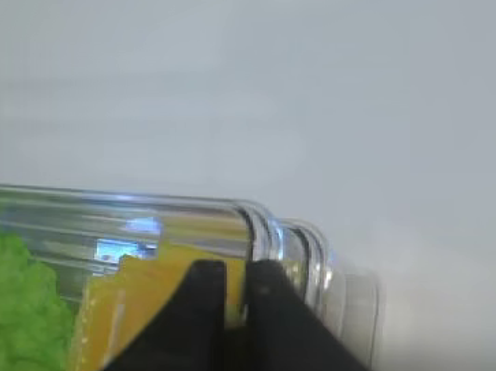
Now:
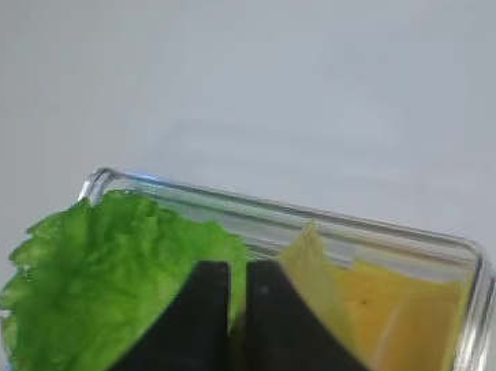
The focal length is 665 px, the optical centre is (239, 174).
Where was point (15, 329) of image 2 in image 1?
out of view
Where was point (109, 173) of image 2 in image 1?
out of view
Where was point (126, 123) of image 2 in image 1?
out of view
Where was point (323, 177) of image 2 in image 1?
[146, 129]
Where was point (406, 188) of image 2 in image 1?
[244, 125]
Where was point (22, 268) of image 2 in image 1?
out of view
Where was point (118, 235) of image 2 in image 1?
out of view
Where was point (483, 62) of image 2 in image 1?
out of view
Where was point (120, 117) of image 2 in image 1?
out of view
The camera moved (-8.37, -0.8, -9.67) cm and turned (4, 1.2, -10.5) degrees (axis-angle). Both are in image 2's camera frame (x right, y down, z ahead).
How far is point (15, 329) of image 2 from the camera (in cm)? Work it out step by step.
Match in image 1: out of view, so can't triangulate
Estimated depth ≈ 29.7 cm
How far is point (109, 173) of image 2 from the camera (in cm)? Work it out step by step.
Match in image 1: out of view, so can't triangulate
Estimated depth ≈ 33.6 cm
